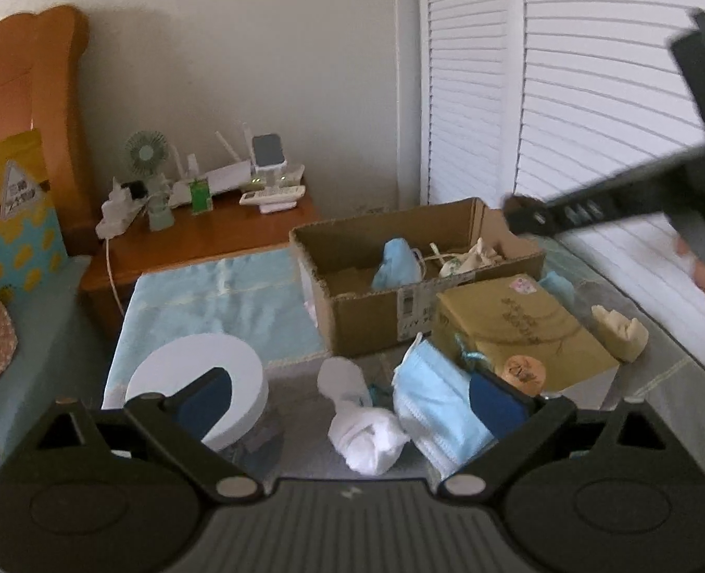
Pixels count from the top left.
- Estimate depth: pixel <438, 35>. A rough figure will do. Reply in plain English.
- From the lens, pixel <438, 35> is about 30 inches away.
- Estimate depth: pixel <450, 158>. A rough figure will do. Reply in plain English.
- From the lens, pixel <450, 158> is about 35 inches away.
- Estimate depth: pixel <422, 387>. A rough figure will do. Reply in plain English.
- From the lens, pixel <422, 387> is about 10 inches away.
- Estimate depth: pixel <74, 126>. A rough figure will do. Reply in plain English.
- From the lens, pixel <74, 126> is about 25 inches away.
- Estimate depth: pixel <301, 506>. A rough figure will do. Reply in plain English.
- From the lens, pixel <301, 506> is about 2 inches away.
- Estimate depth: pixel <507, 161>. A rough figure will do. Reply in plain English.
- From the lens, pixel <507, 161> is about 23 inches away.
